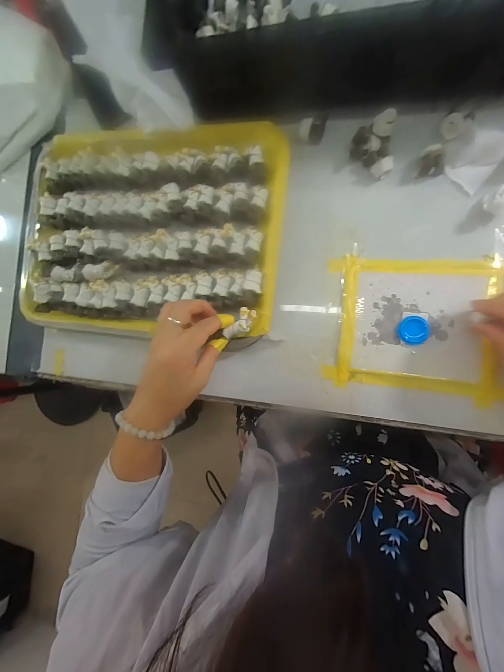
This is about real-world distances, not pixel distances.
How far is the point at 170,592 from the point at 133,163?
44.2 centimetres

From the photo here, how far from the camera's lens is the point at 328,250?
0.966 ft

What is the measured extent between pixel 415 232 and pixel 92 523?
0.454 m

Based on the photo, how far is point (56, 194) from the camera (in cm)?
34.8

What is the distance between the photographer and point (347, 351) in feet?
0.934

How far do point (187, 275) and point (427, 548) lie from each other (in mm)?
342

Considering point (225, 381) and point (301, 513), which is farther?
point (225, 381)

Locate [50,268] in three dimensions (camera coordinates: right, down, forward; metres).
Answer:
(-0.271, -0.091, 0.348)

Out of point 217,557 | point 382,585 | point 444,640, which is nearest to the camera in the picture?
point 444,640

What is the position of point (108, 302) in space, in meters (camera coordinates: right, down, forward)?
(-0.180, -0.042, 0.325)

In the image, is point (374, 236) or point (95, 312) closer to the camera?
point (374, 236)

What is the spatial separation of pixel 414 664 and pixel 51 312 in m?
0.469

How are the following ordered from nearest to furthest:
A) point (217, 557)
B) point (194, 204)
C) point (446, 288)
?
point (217, 557) < point (446, 288) < point (194, 204)

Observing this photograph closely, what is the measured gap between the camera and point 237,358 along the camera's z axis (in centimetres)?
30.9

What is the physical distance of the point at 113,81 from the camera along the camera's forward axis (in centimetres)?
32.2

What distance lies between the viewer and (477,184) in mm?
264

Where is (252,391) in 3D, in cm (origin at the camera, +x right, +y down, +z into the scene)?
(0.1, 6.6, 31.0)

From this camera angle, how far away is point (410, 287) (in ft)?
0.906

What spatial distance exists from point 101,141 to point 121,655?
514 mm

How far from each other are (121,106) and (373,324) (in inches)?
16.42

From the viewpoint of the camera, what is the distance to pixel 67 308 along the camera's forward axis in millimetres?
340

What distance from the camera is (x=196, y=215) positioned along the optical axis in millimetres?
310

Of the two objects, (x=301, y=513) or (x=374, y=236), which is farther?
(x=374, y=236)
